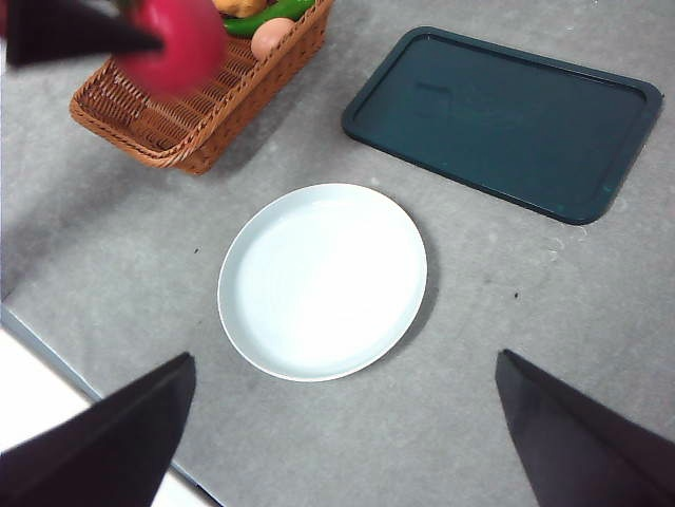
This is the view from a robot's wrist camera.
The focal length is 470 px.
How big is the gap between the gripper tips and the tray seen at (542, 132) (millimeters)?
about 385 mm
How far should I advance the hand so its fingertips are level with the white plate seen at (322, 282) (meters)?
about 0.277 m
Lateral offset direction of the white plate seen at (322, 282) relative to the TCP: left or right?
left
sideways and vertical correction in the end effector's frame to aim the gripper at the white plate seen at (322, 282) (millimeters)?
left by 21 mm, down by 104 mm
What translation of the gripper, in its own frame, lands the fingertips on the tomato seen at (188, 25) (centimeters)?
left by 9.3 cm, up by 9.4 cm, forward by 20.7 cm
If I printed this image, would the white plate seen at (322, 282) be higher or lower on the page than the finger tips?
higher
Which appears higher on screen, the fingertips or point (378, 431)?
the fingertips
